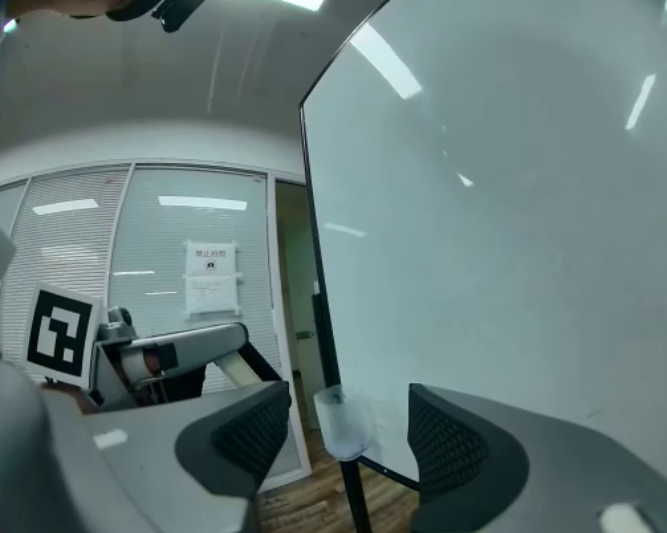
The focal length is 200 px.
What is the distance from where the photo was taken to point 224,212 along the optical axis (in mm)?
1349

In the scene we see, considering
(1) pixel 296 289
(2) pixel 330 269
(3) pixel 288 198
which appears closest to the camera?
(2) pixel 330 269

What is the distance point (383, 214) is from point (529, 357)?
0.230 meters

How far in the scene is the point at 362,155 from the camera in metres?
0.301

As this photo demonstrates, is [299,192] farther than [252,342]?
Yes

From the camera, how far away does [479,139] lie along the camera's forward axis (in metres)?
0.159

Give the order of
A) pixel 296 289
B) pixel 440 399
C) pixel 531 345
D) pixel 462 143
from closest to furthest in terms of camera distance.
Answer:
pixel 440 399
pixel 531 345
pixel 462 143
pixel 296 289

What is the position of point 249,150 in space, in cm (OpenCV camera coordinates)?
(-72.2, -101.1, 158.8)

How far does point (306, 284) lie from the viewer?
1.548 meters

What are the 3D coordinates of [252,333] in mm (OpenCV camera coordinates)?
(-526, 420, 1201)

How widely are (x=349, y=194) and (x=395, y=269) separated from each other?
156 mm

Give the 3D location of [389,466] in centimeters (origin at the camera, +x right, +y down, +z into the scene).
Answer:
(8.3, 30.9, 21.5)

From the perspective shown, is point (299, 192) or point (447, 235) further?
point (299, 192)

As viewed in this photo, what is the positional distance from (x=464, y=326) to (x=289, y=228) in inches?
62.11

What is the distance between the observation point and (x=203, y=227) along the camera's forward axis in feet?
4.095

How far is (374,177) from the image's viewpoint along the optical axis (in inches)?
11.01

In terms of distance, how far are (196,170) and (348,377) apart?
174.2 centimetres

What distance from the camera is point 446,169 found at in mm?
191

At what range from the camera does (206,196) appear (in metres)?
1.312

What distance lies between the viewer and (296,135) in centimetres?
189.0

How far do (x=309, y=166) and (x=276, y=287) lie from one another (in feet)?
3.449

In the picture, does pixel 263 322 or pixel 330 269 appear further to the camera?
pixel 263 322

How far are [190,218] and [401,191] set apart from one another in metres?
1.461
